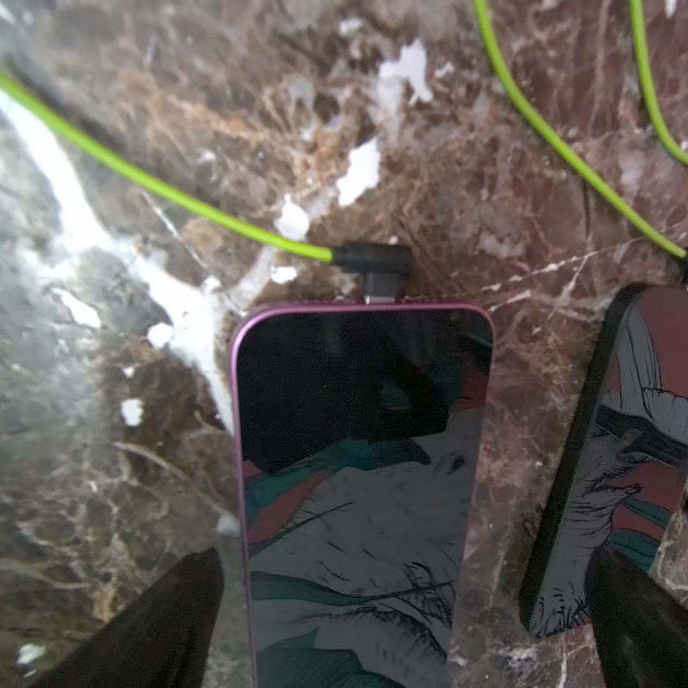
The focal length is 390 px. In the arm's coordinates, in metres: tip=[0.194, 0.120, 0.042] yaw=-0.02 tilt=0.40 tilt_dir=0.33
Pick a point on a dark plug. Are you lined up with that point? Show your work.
Dark plug: at (376, 268)
Where the gripper would land: (372, 509)
Gap right in the picture ≈ 0.002 m
Gap up in the picture ≈ 0.066 m
Picture right, in the arm's axes = (cos(yaw), sin(yaw)) = (cos(-0.02), sin(-0.02)) = (1.000, -0.020)
Picture up, in the arm's axes = (-sin(yaw), cos(yaw)) = (0.020, 1.000)
Move = gap right · picture right + gap up · picture up = 0.002 · (1.000, -0.020) + 0.066 · (0.020, 1.000) = (0.003, 0.066) m
Goal = tip + move = (0.194, 0.120) + (0.003, 0.066) = (0.197, 0.186) m
Length of the move = √(0.003² + 0.066²) = 0.066 m
Lined up (within 0.02 m)? 0.066 ≥ 0.02, so no
